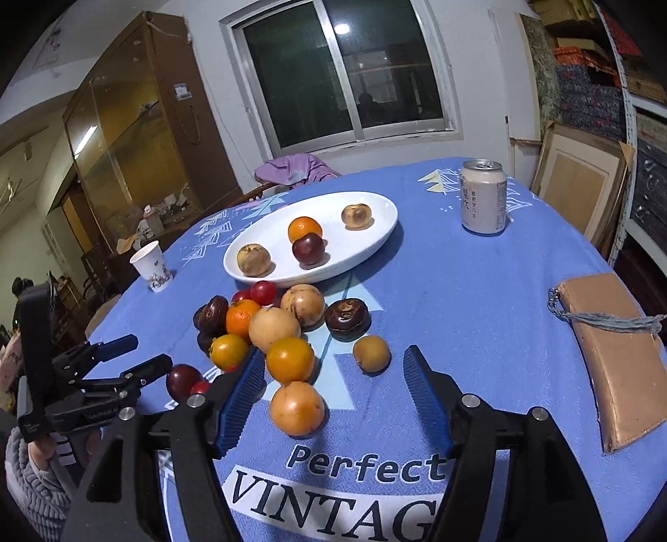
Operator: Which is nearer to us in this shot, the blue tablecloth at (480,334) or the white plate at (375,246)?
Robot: blue tablecloth
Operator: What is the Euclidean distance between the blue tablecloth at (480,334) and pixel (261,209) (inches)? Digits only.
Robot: 22.1
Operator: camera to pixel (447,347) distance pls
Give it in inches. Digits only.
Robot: 7.4
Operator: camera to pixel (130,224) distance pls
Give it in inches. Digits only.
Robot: 58.6
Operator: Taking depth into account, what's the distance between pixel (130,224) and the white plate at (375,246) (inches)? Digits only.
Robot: 82.0
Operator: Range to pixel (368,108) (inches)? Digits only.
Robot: 47.8
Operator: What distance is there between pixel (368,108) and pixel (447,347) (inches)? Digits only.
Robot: 58.2
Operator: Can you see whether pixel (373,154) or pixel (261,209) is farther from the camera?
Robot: pixel (373,154)
